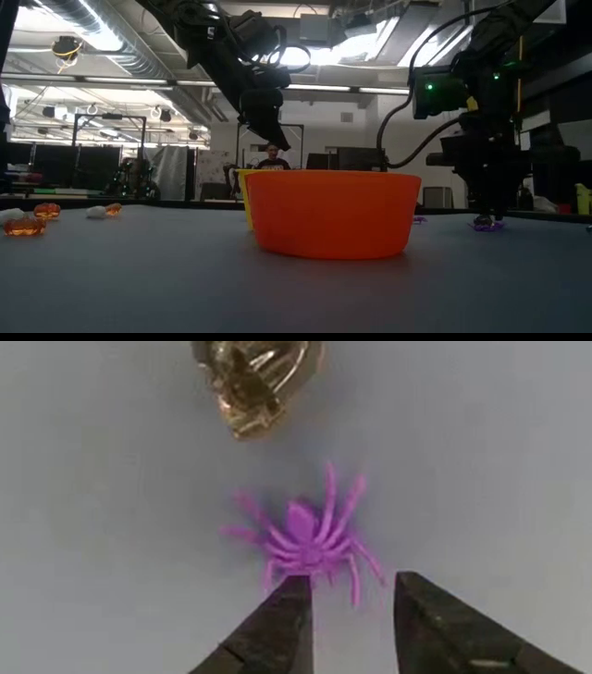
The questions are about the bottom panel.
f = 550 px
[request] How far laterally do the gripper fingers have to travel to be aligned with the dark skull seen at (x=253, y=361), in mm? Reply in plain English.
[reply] Taken left-right from the claw, the dark skull seen at (x=253, y=361) is located 17 millimetres left.
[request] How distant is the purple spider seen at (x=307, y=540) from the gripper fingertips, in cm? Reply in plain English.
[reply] The gap from the gripper tips to the purple spider seen at (x=307, y=540) is around 1.6 centimetres.
